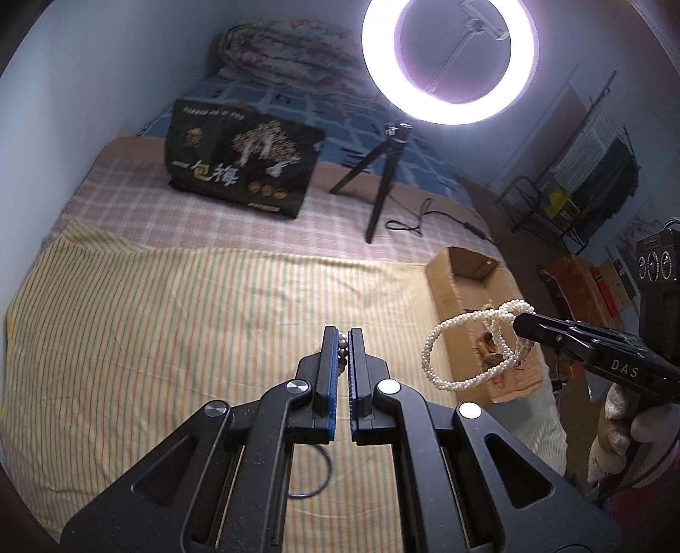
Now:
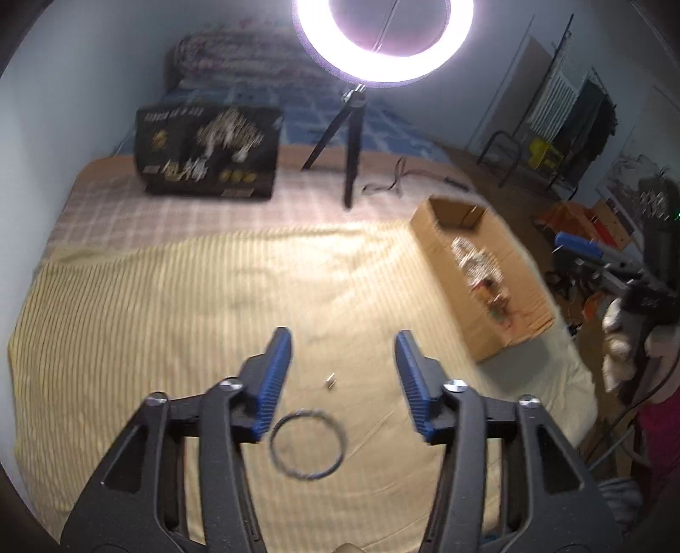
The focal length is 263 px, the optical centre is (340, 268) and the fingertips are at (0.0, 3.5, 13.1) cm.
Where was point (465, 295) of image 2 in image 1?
[464, 348]
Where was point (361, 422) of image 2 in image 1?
[350, 454]
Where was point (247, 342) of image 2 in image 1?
[255, 365]
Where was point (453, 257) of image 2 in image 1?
[460, 310]
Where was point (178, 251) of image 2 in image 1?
[197, 257]
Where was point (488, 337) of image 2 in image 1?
[479, 391]
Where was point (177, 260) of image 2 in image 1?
[195, 266]
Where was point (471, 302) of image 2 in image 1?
[468, 354]
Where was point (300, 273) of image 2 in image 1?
[315, 302]
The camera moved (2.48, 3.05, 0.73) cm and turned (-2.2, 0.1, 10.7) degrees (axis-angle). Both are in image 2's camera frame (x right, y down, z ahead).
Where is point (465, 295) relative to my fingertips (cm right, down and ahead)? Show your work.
Match in image 1: (464, 348)
Lens distortion: too large to triangulate
Estimated depth ≈ 30.8 cm
Right of the camera ≈ 16.0 cm
Down from the camera ≈ 3.5 cm
From the fingertips = (right, down, depth) - fingertips = (16.0, 3.5, 30.8) - (0.0, 3.5, 13.1) = (16.0, 0.0, 17.7) cm
Would the fingertips close on that exact spot? no
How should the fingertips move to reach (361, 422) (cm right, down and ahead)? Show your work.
Match in image 1: (350, 454)
Lens distortion: too large to triangulate
Estimated depth ≈ 23.1 cm
Right of the camera ≈ 2.1 cm
Down from the camera ≈ 15.4 cm
From the fingertips = (right, down, depth) - fingertips = (2.1, 15.4, 23.1) - (0.0, 3.5, 13.1) = (2.1, 11.9, 10.0) cm
Would the fingertips close on that exact spot? no
